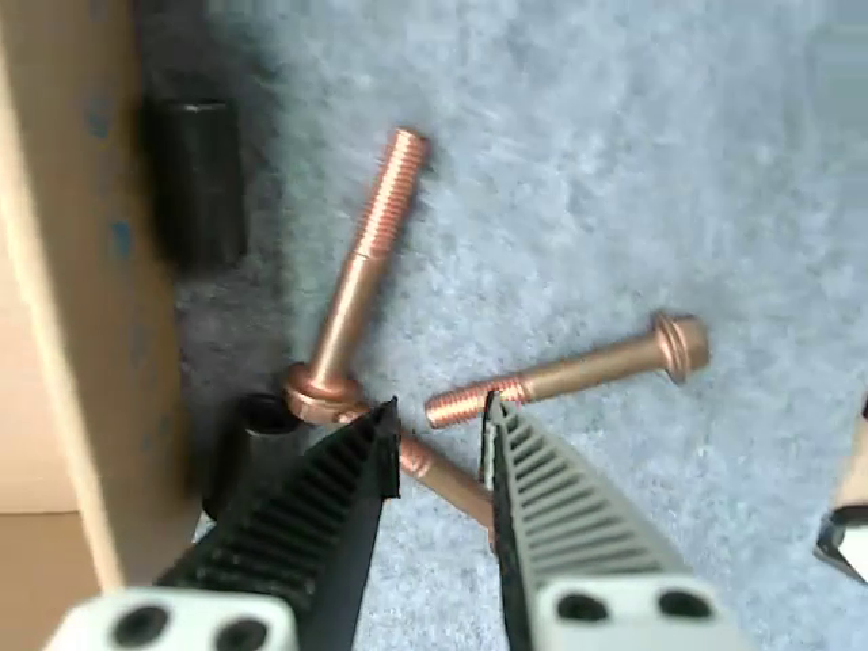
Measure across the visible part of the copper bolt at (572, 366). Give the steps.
True size ≈ 6.4 cm
Edge pixels: (470, 385), (707, 341)
Apparent size = √((707 - 470)² + (385 - 341)²) = 241 px
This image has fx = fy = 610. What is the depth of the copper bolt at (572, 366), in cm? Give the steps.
Distance from the camera = focal length · true size / apparent size = 610 · 6.4 / 241 = 16.2 cm
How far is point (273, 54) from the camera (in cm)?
12.9
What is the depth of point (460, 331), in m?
0.162
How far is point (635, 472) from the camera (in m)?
0.189
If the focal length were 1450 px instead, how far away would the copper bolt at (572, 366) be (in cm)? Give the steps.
Distance from the camera = focal length · true size / apparent size = 1450 · 6.4 / 241 = 38.5 cm
